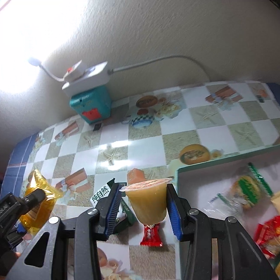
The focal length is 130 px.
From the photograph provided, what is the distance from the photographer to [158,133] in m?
0.252

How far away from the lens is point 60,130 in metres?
0.365

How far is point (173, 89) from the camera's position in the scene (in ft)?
1.031

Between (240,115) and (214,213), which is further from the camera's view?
(240,115)

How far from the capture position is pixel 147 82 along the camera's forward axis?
32.0 centimetres

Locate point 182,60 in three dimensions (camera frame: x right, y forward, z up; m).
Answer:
(0.102, 0.270, 0.195)

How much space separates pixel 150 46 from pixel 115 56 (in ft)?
0.271

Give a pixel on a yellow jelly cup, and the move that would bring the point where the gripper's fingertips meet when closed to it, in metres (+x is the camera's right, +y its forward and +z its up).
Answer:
(147, 200), offset (0.004, -0.027, 0.000)

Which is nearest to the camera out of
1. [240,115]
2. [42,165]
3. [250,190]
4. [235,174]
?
[250,190]

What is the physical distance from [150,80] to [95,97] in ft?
0.468

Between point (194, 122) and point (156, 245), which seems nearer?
point (156, 245)

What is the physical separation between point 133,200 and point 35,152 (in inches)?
17.06

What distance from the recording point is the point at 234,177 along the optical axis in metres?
0.160

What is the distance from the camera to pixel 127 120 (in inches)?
11.86

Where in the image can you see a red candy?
(150,234)

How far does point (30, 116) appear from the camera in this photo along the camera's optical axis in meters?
0.362

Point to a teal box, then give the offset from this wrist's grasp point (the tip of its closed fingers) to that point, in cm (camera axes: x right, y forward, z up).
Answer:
[90,105], offset (-11.2, 15.0, 12.7)

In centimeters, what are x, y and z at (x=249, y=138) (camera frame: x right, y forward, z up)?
(20.9, 19.0, 0.9)

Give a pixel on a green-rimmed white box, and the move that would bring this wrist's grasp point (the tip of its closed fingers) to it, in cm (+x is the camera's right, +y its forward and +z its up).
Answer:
(235, 157), offset (13.8, 3.0, 2.6)

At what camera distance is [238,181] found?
140 mm

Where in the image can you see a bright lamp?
(33, 61)

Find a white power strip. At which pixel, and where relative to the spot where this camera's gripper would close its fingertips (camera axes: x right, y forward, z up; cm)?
(85, 75), offset (-11.2, 10.7, 18.3)

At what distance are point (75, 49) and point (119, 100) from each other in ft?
0.613
